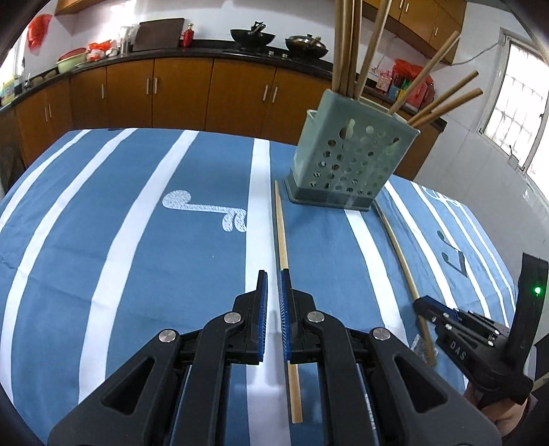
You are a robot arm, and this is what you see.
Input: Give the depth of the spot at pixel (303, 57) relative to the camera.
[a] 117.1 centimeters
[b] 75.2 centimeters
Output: [a]
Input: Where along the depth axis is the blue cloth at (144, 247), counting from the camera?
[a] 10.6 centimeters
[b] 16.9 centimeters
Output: [b]
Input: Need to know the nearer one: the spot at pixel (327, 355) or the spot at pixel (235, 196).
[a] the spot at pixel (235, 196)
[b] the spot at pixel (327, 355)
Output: [b]
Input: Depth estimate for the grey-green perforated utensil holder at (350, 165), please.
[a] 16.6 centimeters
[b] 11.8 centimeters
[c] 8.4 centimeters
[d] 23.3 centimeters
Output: [d]
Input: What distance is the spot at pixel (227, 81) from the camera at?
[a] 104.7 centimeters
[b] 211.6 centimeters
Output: [a]
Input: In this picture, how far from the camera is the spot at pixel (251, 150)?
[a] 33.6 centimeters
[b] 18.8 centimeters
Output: [a]
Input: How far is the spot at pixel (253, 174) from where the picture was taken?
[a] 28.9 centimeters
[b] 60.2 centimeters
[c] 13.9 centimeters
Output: [a]
